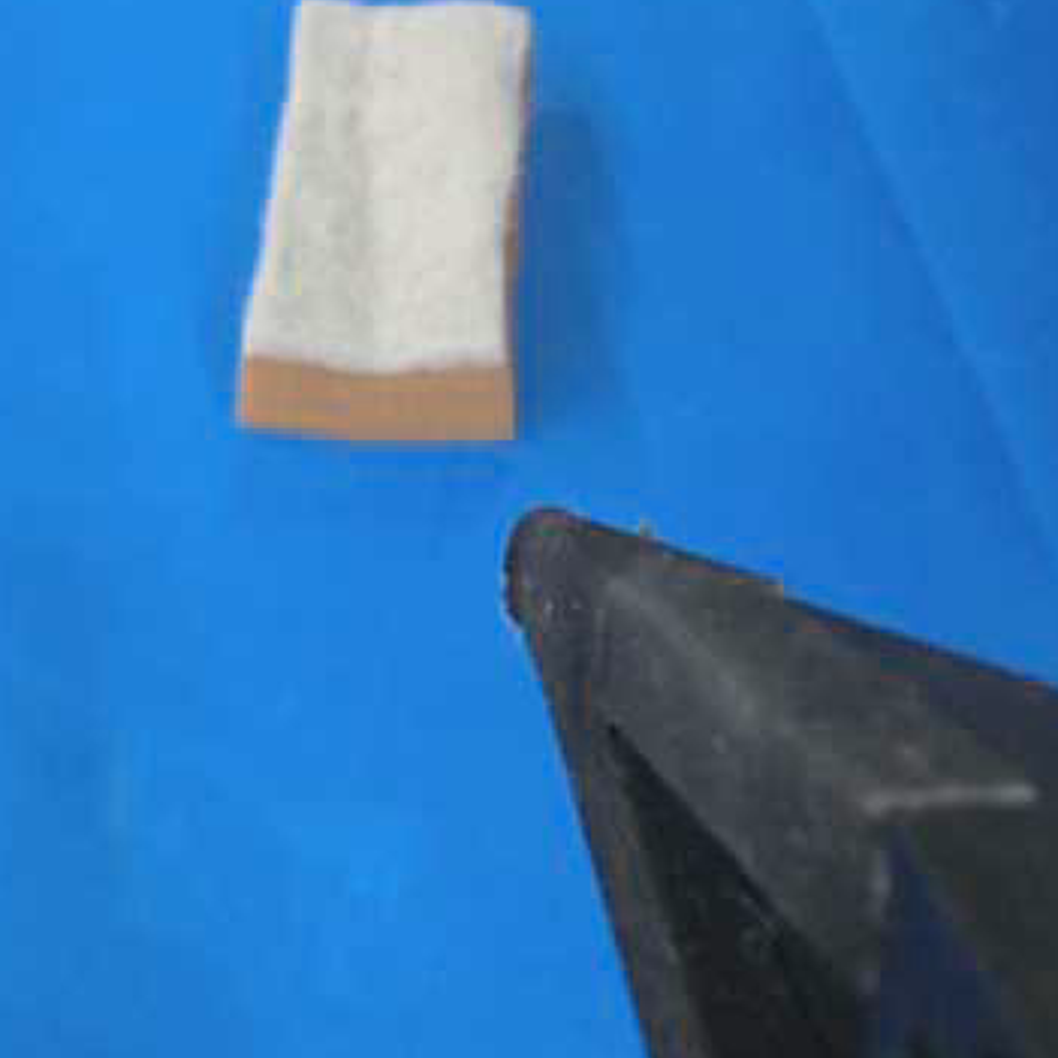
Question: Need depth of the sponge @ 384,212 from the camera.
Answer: 42.1 centimeters

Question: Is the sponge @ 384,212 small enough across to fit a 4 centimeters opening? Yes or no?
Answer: No

